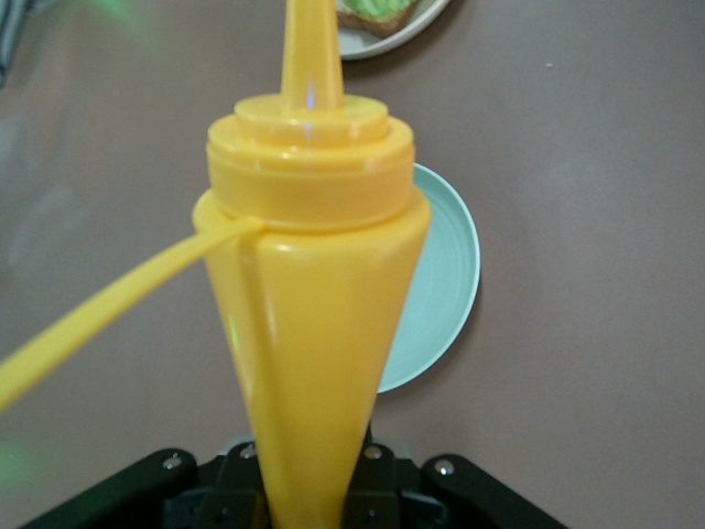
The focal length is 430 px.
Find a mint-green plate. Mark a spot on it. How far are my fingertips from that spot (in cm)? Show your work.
Where the fingertips would meet: pixel (327, 421), depth ≈ 16.4 cm
Mint-green plate: pixel (446, 287), depth ≈ 32.3 cm
Forward = object depth - fingertip depth = 32.3 - 16.4 = 15.9 cm
Right of the fingertips ≈ 8.0 cm
Down from the fingertips ≈ -4.4 cm
Total distance = √(forward² + right² + down²) = √(15.9² + 8.0² + (-4.4)²) = 18.3 cm
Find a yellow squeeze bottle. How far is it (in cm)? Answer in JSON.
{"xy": [314, 287], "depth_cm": 7.8}
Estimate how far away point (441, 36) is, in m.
0.41
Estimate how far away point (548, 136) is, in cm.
33.4
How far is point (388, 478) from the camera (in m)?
0.10
